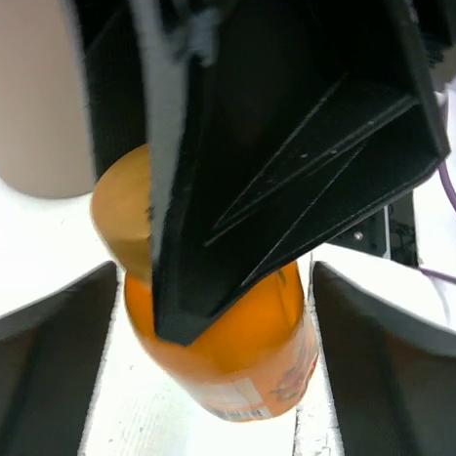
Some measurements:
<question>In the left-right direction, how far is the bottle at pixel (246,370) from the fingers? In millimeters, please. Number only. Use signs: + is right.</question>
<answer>+12</answer>
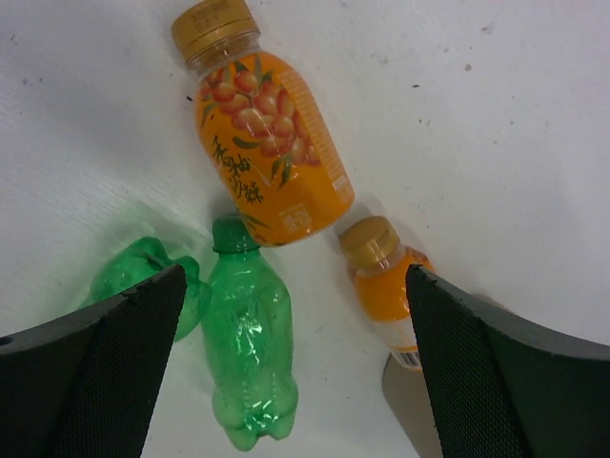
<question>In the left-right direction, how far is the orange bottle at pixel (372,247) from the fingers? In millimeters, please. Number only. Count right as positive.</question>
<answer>+50</answer>
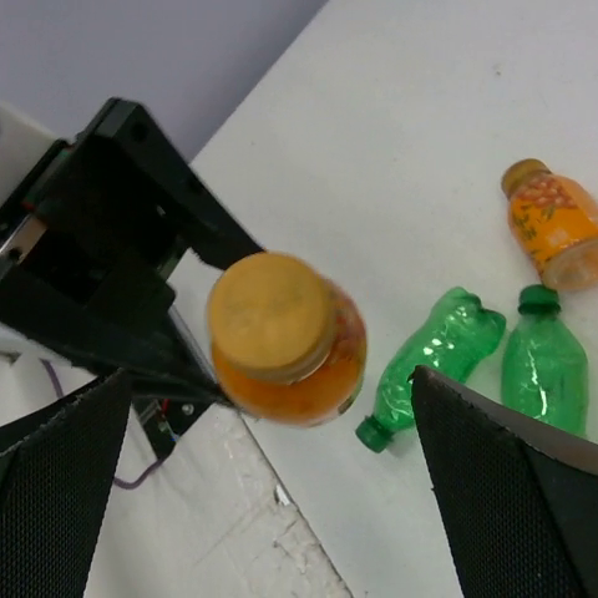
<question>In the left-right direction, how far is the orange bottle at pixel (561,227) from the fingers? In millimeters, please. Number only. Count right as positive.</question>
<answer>+214</answer>
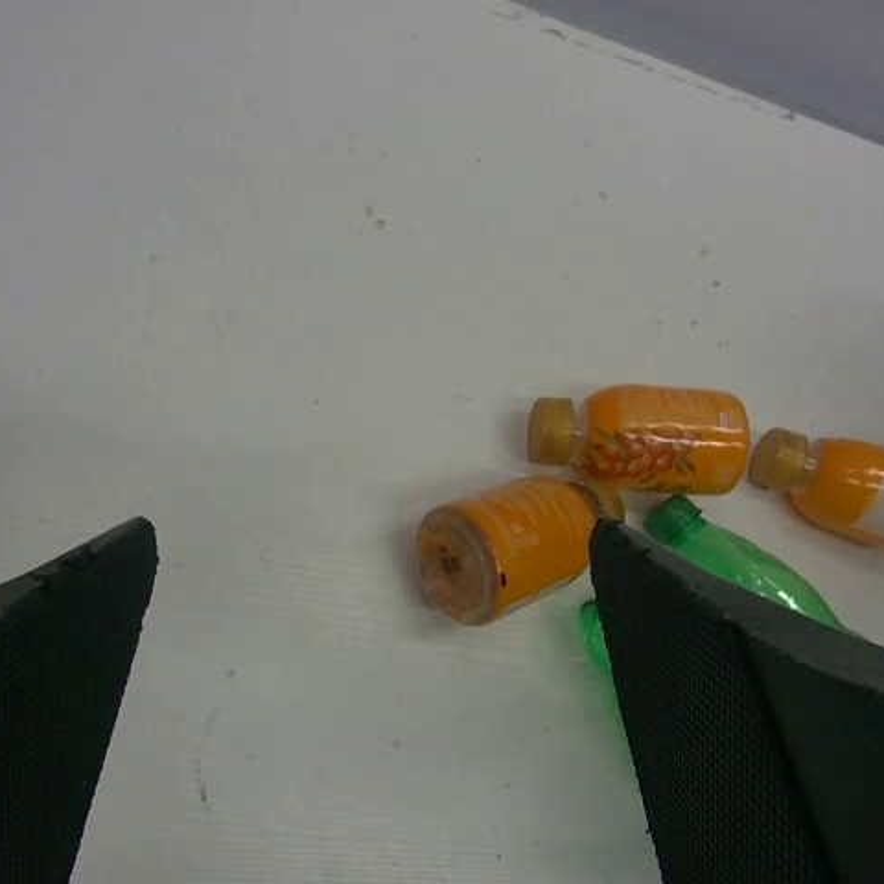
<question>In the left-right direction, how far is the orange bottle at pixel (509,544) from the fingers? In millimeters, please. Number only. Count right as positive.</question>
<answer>+59</answer>
